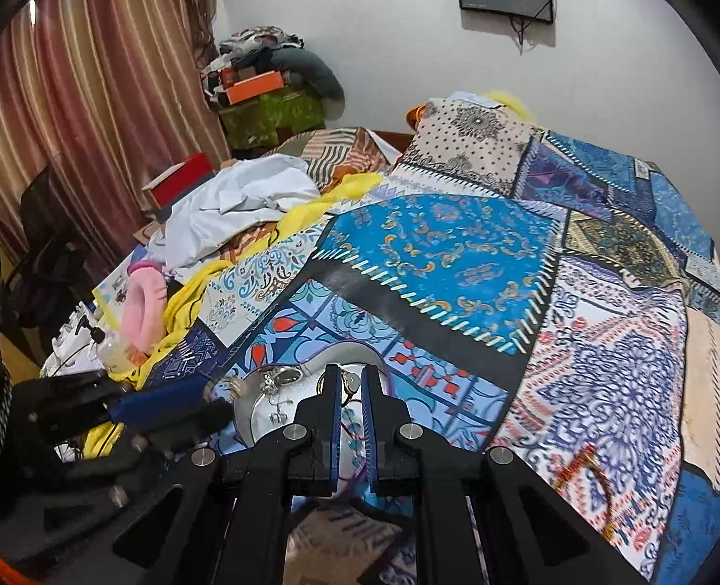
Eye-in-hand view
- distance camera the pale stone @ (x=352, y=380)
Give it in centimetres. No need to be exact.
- 17 centimetres.
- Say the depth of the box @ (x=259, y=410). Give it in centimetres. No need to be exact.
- 17 centimetres.
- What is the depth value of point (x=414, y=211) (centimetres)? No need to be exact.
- 30 centimetres.
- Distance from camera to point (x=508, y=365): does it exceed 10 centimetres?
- Yes.
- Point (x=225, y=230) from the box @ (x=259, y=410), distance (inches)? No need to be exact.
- 21 inches.
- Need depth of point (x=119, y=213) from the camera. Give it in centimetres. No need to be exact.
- 113 centimetres.
